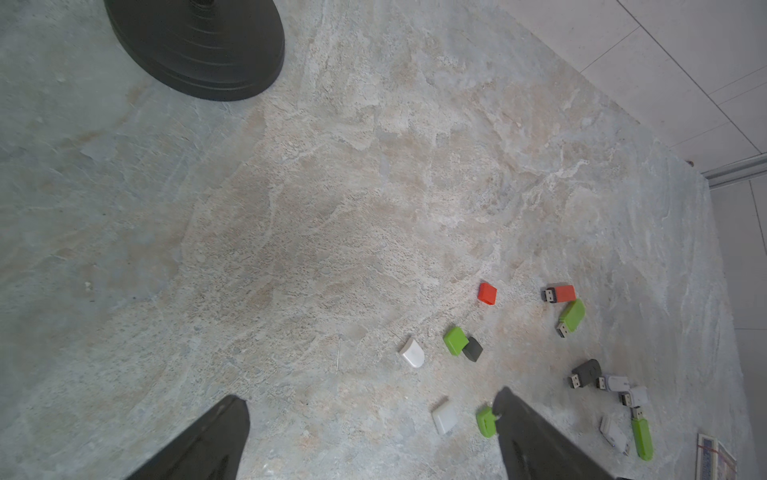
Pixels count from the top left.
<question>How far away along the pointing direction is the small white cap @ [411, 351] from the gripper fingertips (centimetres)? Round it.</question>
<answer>10</answer>
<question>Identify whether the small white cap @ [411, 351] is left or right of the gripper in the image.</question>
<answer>right</answer>
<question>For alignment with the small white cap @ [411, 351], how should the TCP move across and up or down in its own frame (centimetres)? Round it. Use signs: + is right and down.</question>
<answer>[3, 8]</answer>
